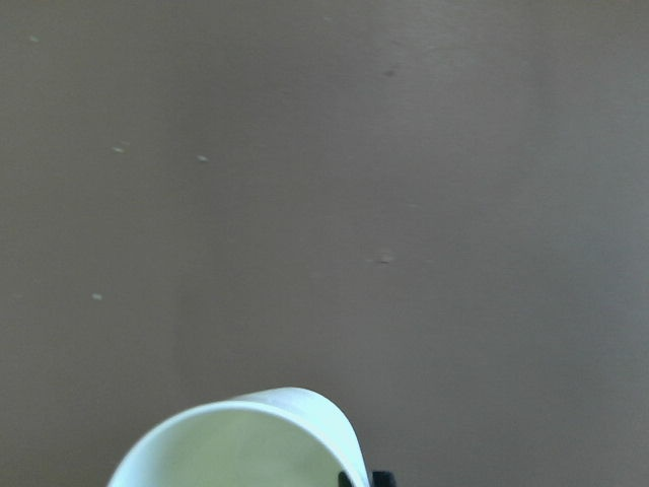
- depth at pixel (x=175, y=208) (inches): 9
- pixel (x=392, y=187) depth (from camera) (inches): 9
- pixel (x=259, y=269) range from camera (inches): 9
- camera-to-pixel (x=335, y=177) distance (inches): 9
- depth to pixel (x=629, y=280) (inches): 8
